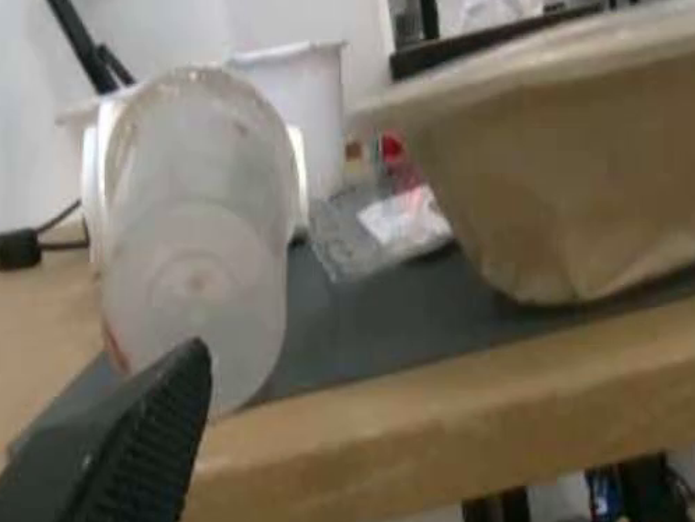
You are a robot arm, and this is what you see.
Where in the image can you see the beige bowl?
620,150
